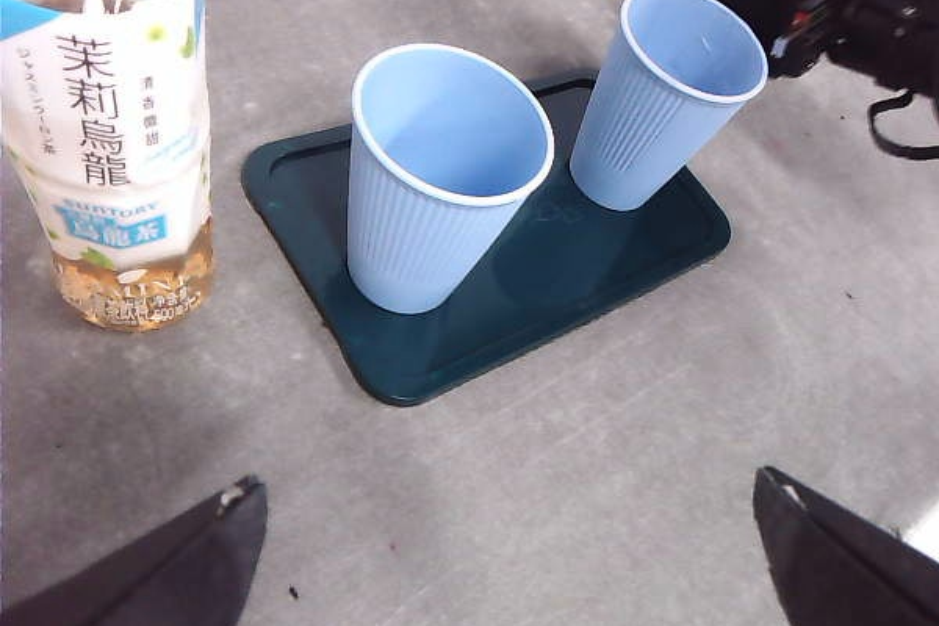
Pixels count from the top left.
[request] right shift needed to reach the dark tray near 568,259? True or false?
[reply] True
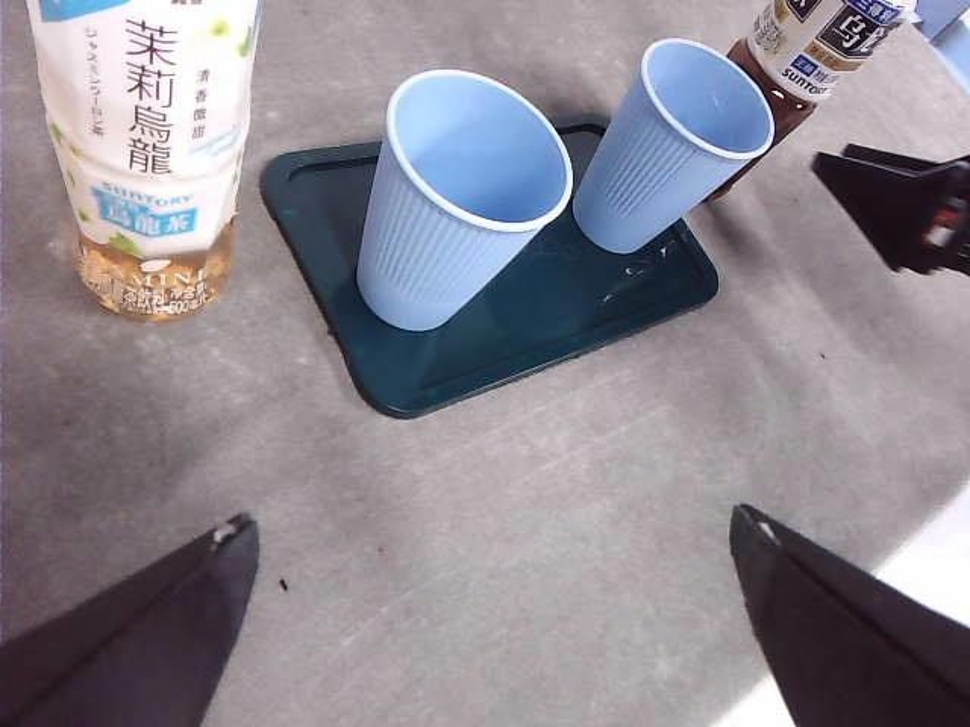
[request] right shift needed to reach the dark tray near 570,296? True or false?
[reply] True
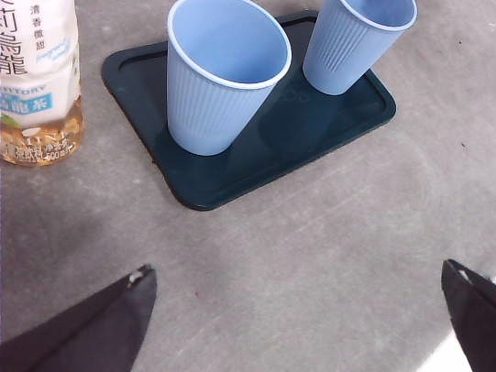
[request] right shift needed to reach the bottle near 41,127? True or false?
[reply] False
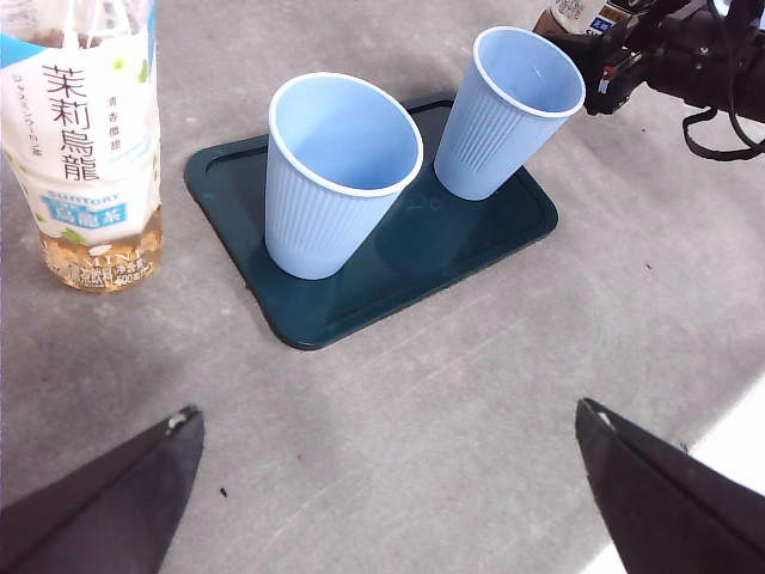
[request] right shift needed to reach the dark tray near 434,238? True or false?
[reply] True
